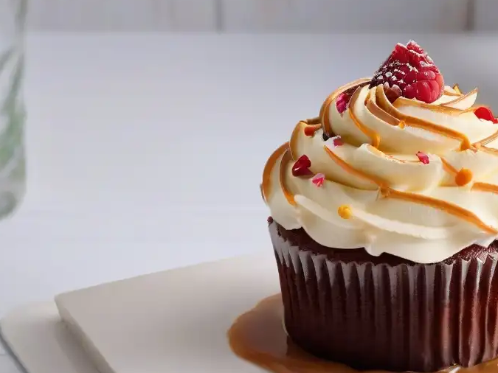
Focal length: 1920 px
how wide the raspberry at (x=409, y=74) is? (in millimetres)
about 17 millimetres
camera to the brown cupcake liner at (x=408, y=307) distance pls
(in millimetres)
about 480 millimetres
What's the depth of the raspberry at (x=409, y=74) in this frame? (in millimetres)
about 493 millimetres
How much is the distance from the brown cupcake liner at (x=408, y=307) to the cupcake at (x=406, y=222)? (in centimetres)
about 2.4 centimetres
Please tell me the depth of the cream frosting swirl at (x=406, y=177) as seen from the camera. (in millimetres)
about 473 millimetres
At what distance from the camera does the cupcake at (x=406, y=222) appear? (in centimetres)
about 46.9 centimetres
